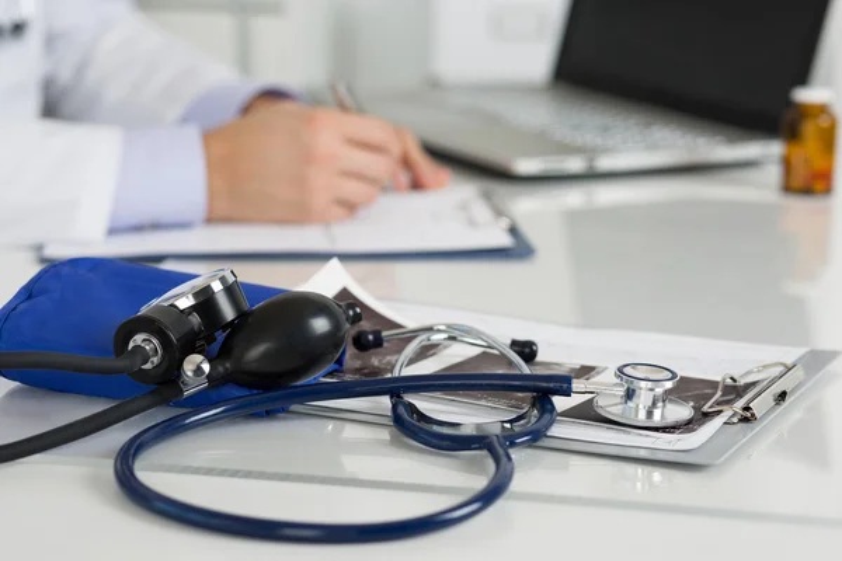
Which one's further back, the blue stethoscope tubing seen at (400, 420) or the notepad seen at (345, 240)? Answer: Of the blue stethoscope tubing seen at (400, 420) and the notepad seen at (345, 240), the one with the larger depth is the notepad.
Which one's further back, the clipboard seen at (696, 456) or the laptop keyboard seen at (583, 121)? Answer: Of the clipboard seen at (696, 456) and the laptop keyboard seen at (583, 121), the one with the larger depth is the laptop keyboard.
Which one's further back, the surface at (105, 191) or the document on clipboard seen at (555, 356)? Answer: Of the surface at (105, 191) and the document on clipboard seen at (555, 356), the one with the larger depth is the surface at (105, 191).
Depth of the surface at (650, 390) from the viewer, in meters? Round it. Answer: The camera sees the surface at (650, 390) at a depth of 0.77 m.
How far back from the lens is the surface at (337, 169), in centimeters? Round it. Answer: From the lens, the surface at (337, 169) is about 120 cm away.
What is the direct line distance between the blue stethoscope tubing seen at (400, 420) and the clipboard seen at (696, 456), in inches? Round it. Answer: The straight-line distance between the blue stethoscope tubing seen at (400, 420) and the clipboard seen at (696, 456) is 5 in.
